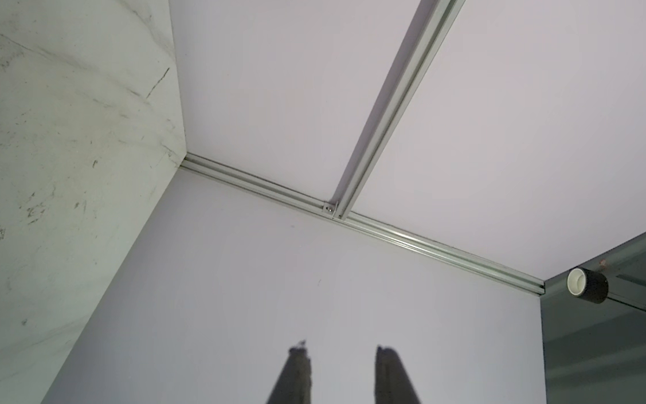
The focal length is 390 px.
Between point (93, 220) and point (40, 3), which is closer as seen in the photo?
point (40, 3)

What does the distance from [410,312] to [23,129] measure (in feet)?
2.55

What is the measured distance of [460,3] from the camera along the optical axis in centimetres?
44.8

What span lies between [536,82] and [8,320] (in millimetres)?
739

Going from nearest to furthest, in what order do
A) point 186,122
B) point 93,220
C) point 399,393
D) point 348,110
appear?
1. point 399,393
2. point 93,220
3. point 348,110
4. point 186,122

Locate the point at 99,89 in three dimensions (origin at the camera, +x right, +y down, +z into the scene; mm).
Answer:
(-280, -135, 495)

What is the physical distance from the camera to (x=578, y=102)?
530 millimetres

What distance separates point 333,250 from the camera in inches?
37.16

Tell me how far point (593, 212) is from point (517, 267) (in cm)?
27.9

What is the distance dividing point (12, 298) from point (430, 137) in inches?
24.34

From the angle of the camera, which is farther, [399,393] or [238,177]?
[238,177]

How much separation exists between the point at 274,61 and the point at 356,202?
389mm

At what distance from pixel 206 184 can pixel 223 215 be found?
0.285 feet

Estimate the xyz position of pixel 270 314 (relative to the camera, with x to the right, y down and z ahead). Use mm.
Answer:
(-108, 216, 858)

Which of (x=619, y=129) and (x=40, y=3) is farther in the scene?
(x=619, y=129)

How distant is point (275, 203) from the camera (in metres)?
0.97

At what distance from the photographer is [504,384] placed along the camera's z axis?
0.89 metres

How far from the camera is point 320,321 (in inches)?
34.32

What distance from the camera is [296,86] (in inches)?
26.67

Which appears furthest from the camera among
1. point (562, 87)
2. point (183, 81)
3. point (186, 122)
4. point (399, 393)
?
point (186, 122)

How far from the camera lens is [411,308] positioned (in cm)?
91.9

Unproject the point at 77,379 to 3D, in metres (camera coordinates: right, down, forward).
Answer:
(-0.428, 0.284, 0.754)

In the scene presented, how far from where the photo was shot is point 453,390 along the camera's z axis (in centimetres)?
86.1
